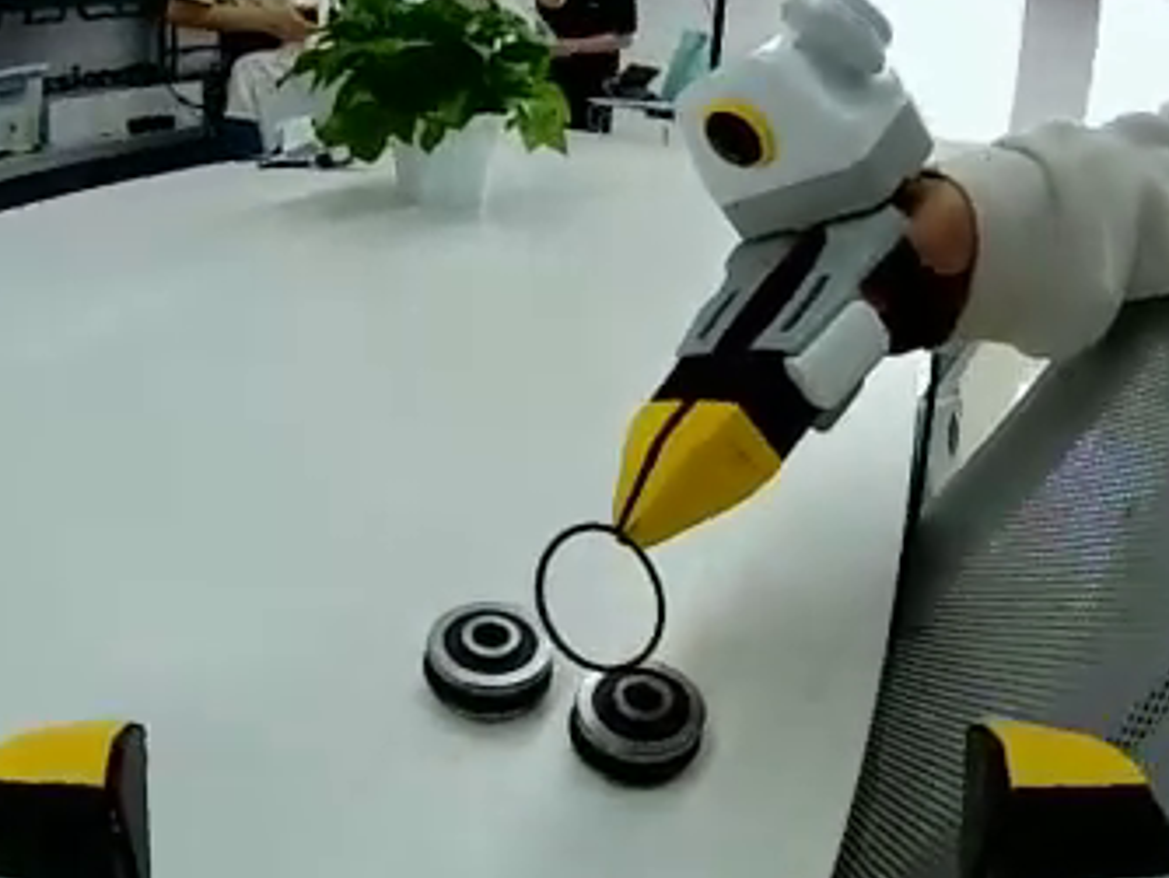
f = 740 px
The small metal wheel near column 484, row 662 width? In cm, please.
4.2 cm
